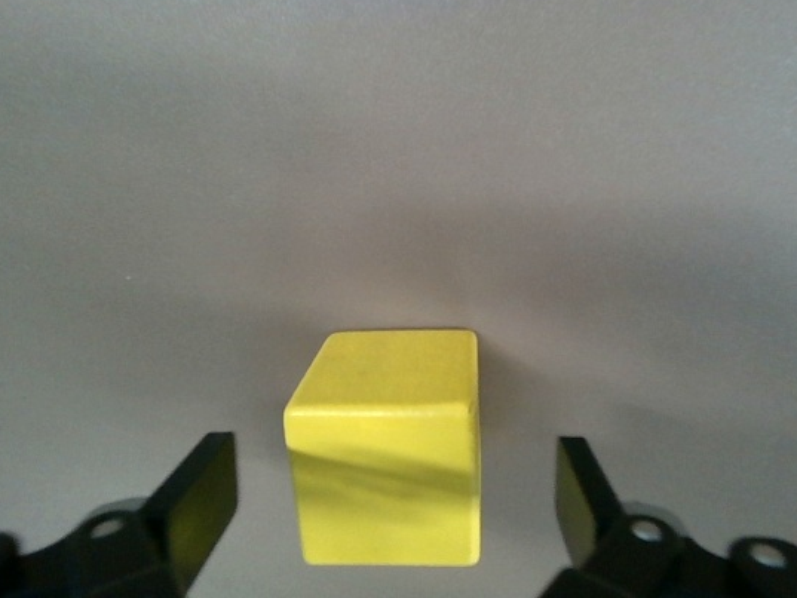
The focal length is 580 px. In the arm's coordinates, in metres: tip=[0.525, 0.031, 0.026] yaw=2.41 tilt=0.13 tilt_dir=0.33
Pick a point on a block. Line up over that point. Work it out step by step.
Block: pixel (392, 456)
Spot straight below the gripper: (402, 453)
Gap right in the picture ≈ 0.000 m
Gap up in the picture ≈ 0.011 m
Picture right, in the arm's axes = (cos(yaw), sin(yaw)) = (cos(2.41), sin(2.41)) = (-0.744, 0.668)
Picture up, in the arm's axes = (-sin(yaw), cos(yaw)) = (-0.668, -0.744)
Move = gap right · picture right + gap up · picture up = 0.000 · (-0.744, 0.668) + 0.011 · (-0.668, -0.744) = (-0.007, -0.008) m
Goal = tip + move = (0.525, 0.031) + (-0.007, -0.008) = (0.518, 0.023) m
Distance to move = √((-0.007)² + (-0.008)²) = 0.011 m
Lined up before moving (within 0.02 m)? 0.011 < 0.02, so yes
